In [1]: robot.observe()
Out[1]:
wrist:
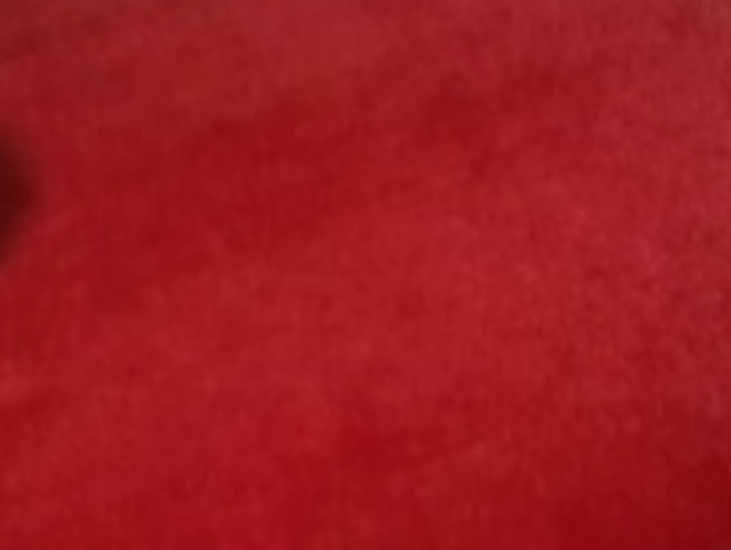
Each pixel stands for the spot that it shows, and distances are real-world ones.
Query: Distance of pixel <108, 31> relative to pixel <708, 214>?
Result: ~264 mm
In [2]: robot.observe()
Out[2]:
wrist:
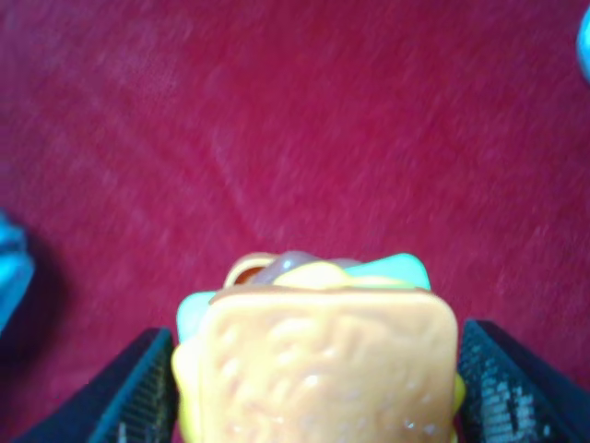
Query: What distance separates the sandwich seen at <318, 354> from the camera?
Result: ~97 mm
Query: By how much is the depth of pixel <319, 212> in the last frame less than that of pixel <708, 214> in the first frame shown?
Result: 280 mm
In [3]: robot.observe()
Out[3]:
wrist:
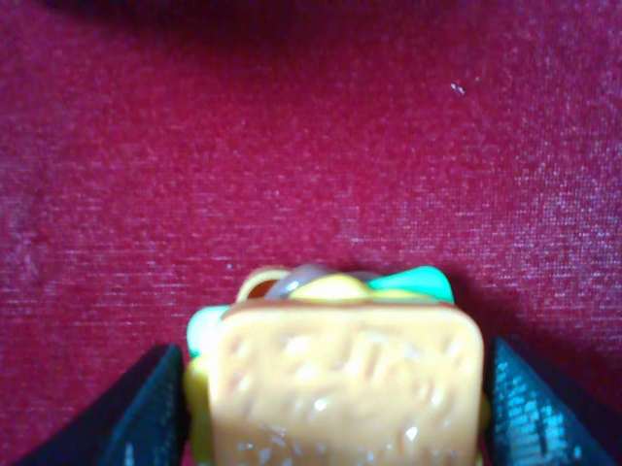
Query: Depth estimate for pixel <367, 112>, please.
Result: ~126 mm
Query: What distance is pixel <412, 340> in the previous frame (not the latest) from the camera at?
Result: ~98 mm
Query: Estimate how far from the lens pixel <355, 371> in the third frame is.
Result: ~99 mm
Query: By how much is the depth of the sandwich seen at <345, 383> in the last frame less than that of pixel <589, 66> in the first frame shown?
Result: 470 mm
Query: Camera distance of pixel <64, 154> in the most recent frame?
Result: ~131 mm
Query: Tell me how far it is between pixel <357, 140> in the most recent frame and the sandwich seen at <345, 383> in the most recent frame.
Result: ~54 mm
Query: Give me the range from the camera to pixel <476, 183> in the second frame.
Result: ~231 mm
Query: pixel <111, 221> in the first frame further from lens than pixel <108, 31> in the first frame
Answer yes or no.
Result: No
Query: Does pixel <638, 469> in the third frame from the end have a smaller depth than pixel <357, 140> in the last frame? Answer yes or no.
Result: No
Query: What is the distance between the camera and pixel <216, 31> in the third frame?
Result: ~124 mm
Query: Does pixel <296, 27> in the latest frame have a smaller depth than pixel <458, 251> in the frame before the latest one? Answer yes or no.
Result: Yes
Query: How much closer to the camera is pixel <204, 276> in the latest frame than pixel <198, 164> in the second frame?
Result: 88 mm
